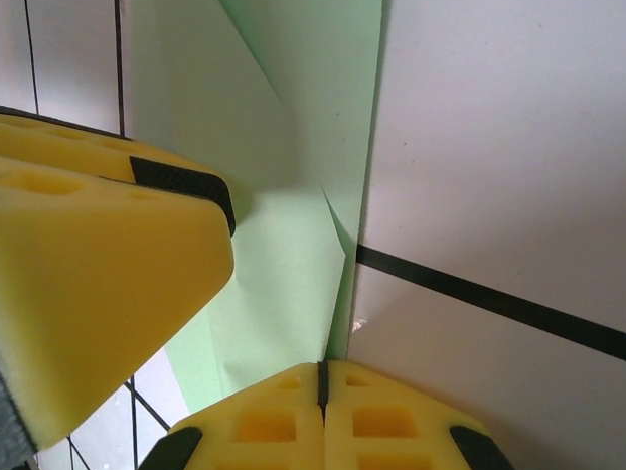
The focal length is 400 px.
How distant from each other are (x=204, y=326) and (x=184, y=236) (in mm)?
72

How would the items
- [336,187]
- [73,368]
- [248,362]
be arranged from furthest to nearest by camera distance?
[248,362]
[336,187]
[73,368]

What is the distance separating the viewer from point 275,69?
3.64 inches

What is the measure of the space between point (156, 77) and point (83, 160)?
0.176 feet

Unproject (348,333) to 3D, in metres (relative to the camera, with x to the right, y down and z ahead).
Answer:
(0.008, 0.022, 0.090)

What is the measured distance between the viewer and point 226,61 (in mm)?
103

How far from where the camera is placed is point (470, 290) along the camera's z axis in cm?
7.0

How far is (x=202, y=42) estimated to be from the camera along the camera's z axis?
0.109 meters

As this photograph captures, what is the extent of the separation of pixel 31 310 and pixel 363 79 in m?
0.066

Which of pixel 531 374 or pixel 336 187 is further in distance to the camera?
pixel 336 187

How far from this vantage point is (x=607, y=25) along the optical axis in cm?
5.2

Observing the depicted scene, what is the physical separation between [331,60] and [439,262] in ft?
0.151

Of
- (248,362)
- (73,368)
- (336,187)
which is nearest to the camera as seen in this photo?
(73,368)

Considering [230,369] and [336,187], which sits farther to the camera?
[230,369]

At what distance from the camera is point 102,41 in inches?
5.82

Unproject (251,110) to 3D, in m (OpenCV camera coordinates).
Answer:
(-0.015, -0.031, 0.100)

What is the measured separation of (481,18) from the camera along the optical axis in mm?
62

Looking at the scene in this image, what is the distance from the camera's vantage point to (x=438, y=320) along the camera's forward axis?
75 millimetres

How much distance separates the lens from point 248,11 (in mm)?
95

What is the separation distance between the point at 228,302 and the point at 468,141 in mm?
82

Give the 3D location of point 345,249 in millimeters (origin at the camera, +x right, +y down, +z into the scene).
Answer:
(7, 3, 87)

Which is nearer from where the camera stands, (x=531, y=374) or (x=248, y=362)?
(x=531, y=374)

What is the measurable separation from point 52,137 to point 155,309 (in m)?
0.051
